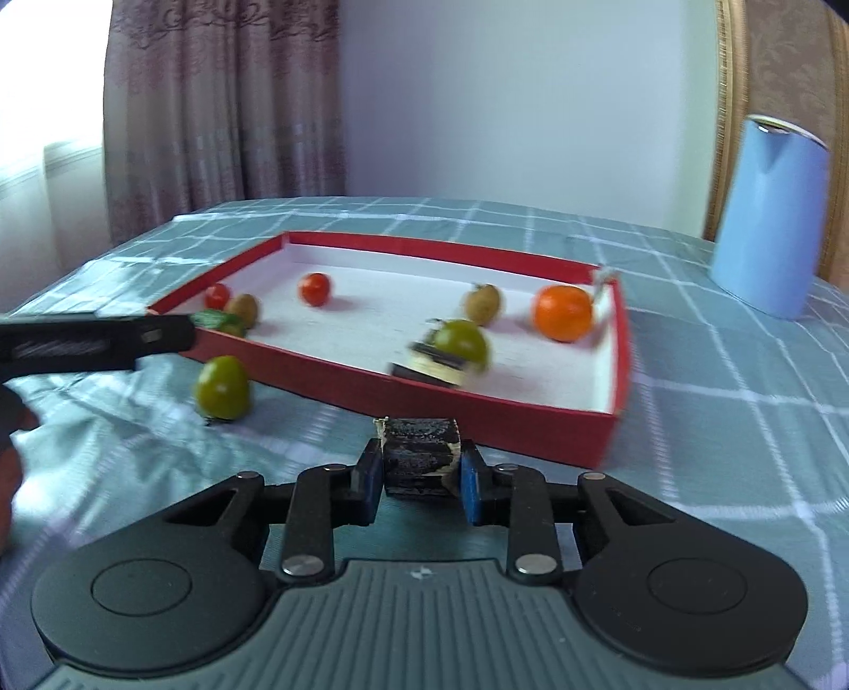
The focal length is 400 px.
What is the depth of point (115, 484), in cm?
15.0
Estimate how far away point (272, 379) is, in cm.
22.1
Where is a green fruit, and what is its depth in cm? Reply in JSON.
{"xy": [222, 389], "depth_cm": 19.0}
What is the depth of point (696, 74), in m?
0.640
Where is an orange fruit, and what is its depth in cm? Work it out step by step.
Pixel: (561, 308)
Endpoints: (561, 342), (564, 285)
Apparent size = √((564 - 561)² + (342 - 285)²) = 57 px
True size ≈ 3.9 cm
Distance from the camera = focal length × true size / apparent size = 400 × 3.9 / 57 = 27.4 cm
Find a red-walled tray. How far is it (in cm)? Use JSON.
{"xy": [325, 348], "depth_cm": 26.0}
